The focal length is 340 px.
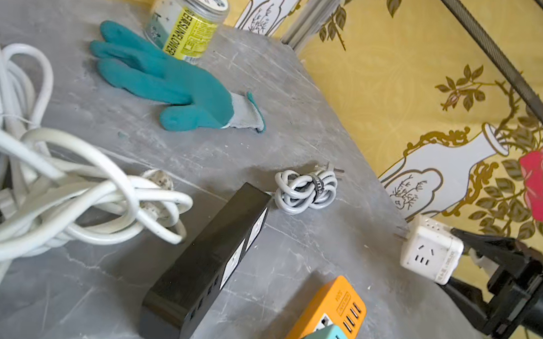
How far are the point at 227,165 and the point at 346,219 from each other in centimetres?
21.1

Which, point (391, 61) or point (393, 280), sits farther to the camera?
point (391, 61)

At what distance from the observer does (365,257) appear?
1.592ft

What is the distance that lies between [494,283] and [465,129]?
0.339m

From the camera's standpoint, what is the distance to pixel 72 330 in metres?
0.220

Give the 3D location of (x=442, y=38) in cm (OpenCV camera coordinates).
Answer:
(32.4, -23.1, 63.5)

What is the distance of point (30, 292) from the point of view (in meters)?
0.218

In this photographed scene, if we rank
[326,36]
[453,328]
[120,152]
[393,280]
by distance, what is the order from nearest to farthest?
1. [120,152]
2. [393,280]
3. [453,328]
4. [326,36]

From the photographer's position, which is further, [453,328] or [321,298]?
[453,328]

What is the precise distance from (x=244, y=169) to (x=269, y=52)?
1.093 ft

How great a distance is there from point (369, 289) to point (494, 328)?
144 millimetres

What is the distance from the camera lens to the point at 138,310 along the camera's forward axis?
9.93 inches

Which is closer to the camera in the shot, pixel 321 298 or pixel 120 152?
pixel 120 152

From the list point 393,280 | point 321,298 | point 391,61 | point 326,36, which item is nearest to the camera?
point 321,298

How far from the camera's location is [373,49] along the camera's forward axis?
71.5 cm

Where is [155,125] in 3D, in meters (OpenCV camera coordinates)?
(-0.126, -0.044, 0.370)

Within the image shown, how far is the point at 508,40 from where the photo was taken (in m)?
0.571

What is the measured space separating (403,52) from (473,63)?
130 mm

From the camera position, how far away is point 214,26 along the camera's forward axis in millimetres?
440

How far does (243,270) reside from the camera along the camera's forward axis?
0.333 meters

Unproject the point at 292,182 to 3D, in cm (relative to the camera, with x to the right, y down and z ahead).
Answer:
(2.4, 1.4, 37.9)

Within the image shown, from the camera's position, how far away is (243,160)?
43.2 centimetres

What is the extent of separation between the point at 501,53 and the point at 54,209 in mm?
646
